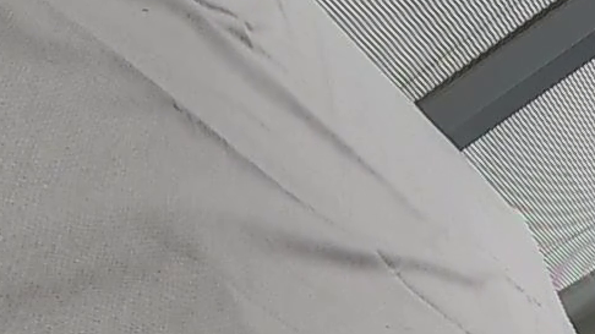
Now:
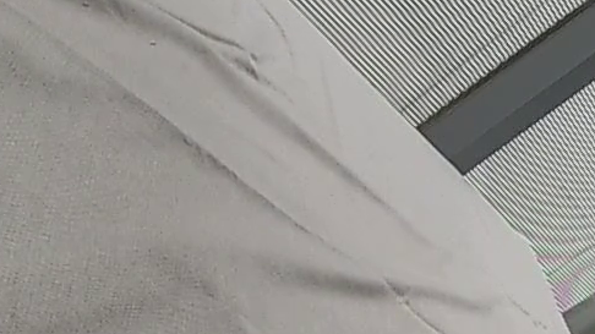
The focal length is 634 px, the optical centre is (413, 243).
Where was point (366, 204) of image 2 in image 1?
[360, 176]
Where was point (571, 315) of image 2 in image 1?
[565, 293]
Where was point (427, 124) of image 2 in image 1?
[424, 99]
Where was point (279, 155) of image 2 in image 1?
[272, 124]
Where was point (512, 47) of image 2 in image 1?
[512, 23]
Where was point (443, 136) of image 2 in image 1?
[440, 112]
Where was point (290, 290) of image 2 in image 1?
[279, 258]
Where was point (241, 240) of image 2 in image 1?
[230, 207]
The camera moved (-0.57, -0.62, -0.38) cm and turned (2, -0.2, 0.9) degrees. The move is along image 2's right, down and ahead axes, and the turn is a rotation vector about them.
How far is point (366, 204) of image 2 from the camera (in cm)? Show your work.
In image 1: (360, 176)
Lens distortion: small
Without the rotation = (360, 176) rotated by (-2, 0.2, -0.9) degrees = (362, 199)
Parallax in y = 199 − 204 = -5 px, too small to triangulate
Depth ≈ 70.8 cm
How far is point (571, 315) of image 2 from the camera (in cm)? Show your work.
In image 1: (565, 293)
Lens distortion: small
Without the rotation = (565, 293) rotated by (-2, 0.2, -0.9) degrees = (569, 313)
Parallax in x = 569 − 571 = -2 px, too small to triangulate
Depth ≈ 185.1 cm
